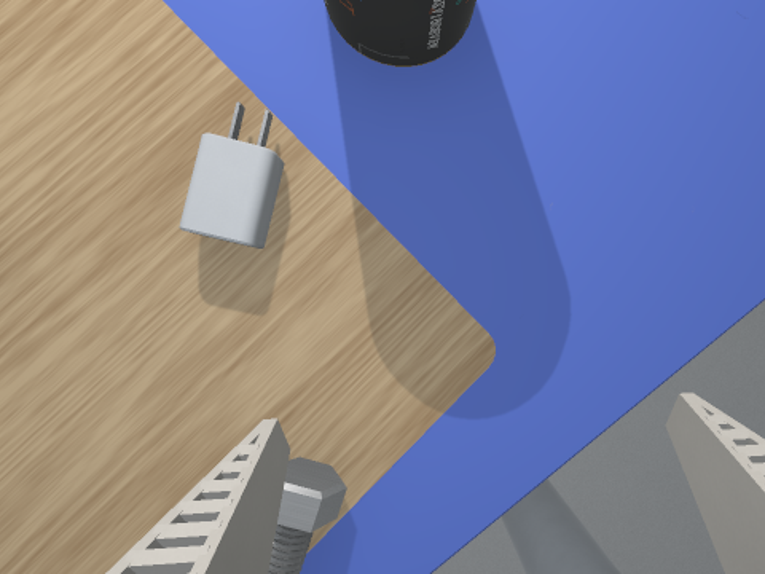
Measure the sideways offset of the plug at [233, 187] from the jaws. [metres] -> Left 0.095 m
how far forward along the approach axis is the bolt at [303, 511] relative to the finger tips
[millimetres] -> 19 mm
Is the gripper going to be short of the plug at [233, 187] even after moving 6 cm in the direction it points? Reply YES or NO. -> YES
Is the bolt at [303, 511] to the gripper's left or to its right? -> Left
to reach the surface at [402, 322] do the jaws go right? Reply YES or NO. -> NO
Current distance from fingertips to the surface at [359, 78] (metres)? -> 0.177 m
